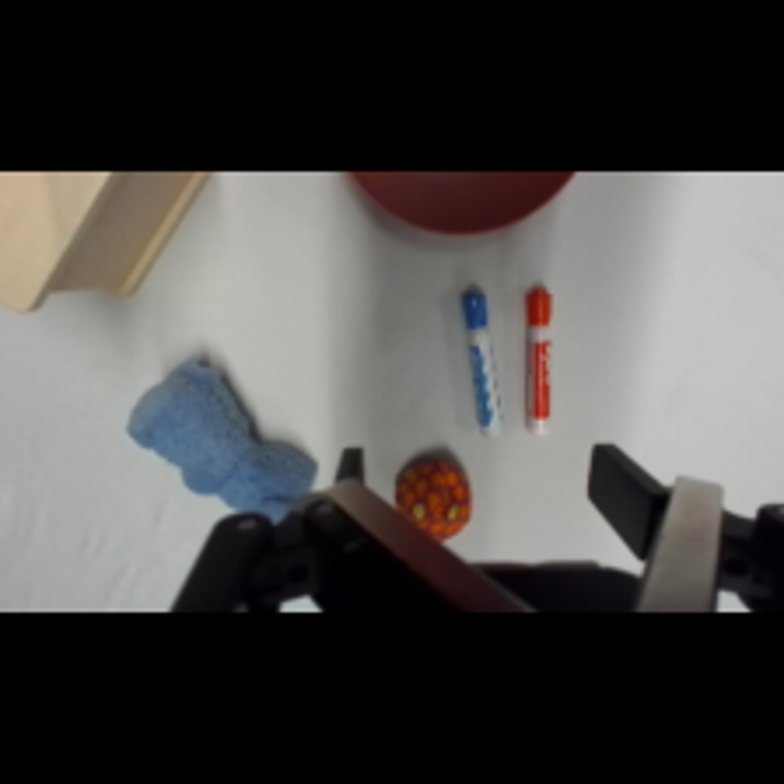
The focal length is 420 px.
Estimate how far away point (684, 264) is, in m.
0.34
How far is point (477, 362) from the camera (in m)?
0.35
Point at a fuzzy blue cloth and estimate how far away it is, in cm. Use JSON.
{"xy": [190, 421], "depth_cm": 30.5}
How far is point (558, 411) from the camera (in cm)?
37.2
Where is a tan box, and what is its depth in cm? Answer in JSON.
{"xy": [57, 229], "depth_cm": 22.8}
